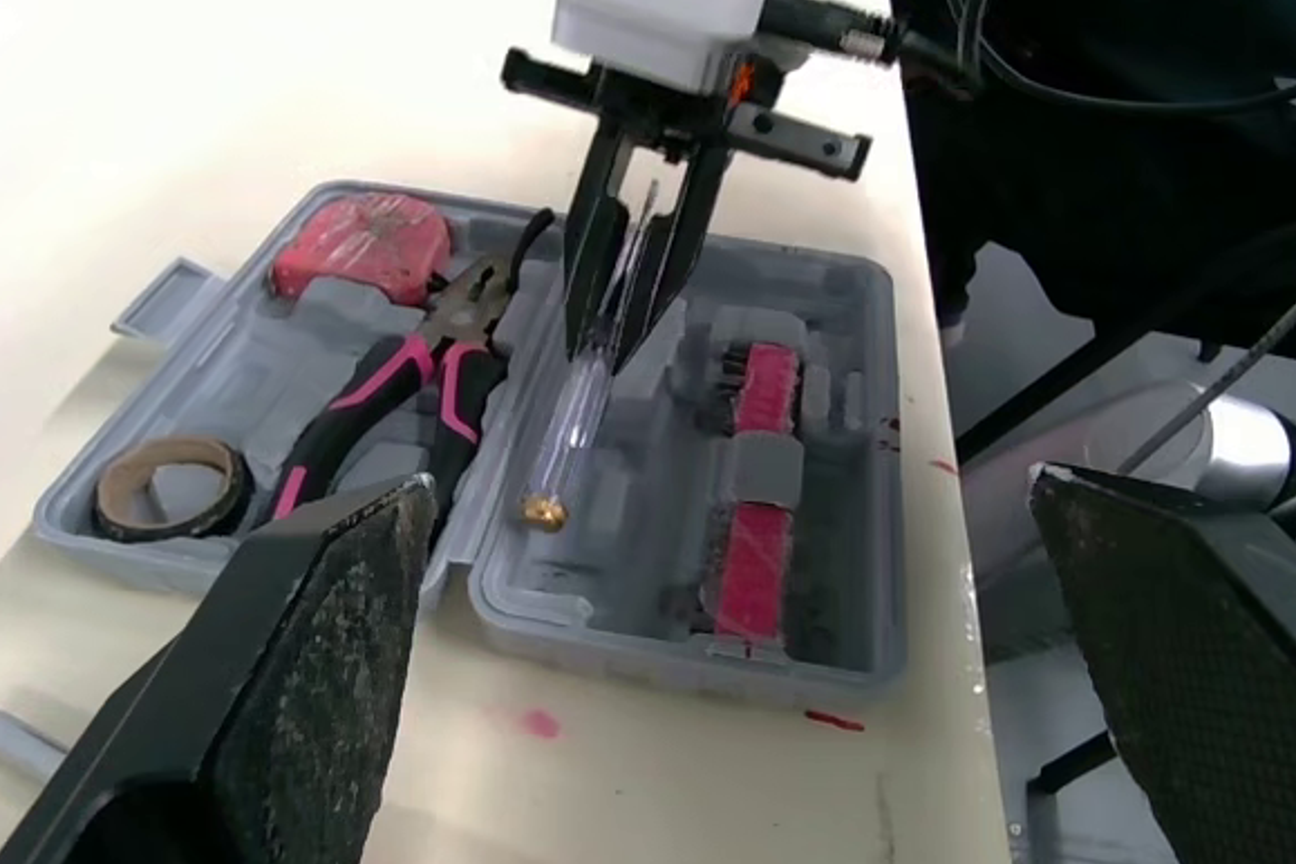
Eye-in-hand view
The side of the image the tool case seen at (594,596) must move toward to reach the tape roll seen at (126,477) is the left.
Since the black-and-pink pliers seen at (451,345) won't move, the tape roll seen at (126,477) must go to the right in the image to meet it.
Sliding the black-and-pink pliers seen at (451,345) over to the tape roll seen at (126,477) would move it in the image in this vertical direction: down.
In this shot, the vertical image direction of the tool case seen at (594,596) with respect to the black-and-pink pliers seen at (451,345) is down.
